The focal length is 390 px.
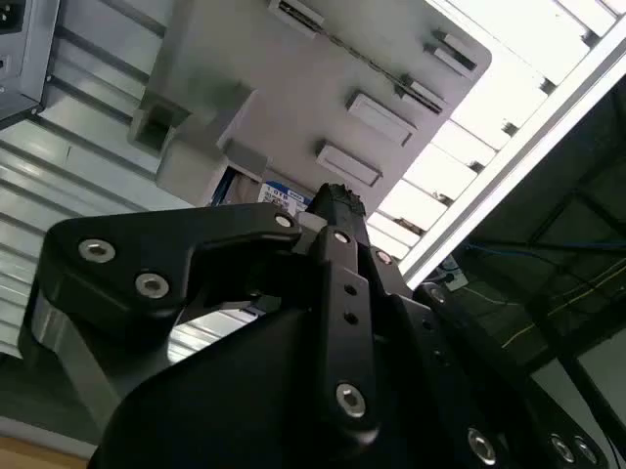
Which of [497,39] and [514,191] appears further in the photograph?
[514,191]

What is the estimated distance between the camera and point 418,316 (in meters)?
0.096

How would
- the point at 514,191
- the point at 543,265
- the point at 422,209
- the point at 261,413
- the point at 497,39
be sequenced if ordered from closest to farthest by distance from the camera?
the point at 261,413 → the point at 497,39 → the point at 422,209 → the point at 514,191 → the point at 543,265

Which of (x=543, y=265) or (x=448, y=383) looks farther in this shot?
(x=543, y=265)

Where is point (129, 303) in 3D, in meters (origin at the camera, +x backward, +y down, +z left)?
(-0.065, 0.012, 0.030)

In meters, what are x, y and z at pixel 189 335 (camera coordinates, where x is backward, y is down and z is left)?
(-0.461, 0.123, 0.145)

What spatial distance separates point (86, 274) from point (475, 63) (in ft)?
0.924

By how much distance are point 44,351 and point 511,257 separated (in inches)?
59.66

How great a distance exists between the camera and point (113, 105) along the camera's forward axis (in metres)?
0.318

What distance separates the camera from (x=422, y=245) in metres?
0.388

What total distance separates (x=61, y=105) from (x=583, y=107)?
42.8 cm

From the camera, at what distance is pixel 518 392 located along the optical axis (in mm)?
90

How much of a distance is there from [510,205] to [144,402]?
1399mm

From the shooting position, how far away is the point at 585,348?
1.513 meters

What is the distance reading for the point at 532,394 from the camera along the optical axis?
9.2 centimetres

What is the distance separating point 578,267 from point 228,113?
152.0 centimetres

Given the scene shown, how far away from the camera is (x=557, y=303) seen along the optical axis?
1480mm

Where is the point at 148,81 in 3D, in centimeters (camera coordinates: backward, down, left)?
(-30.6, -12.0, 12.9)

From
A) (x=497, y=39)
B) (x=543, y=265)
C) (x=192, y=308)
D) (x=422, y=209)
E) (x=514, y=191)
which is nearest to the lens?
(x=192, y=308)

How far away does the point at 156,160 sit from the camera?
1.126 ft

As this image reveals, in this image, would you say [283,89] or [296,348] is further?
[283,89]

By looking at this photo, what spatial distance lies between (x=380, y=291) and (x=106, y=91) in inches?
12.04

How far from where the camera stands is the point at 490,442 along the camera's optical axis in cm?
6.8
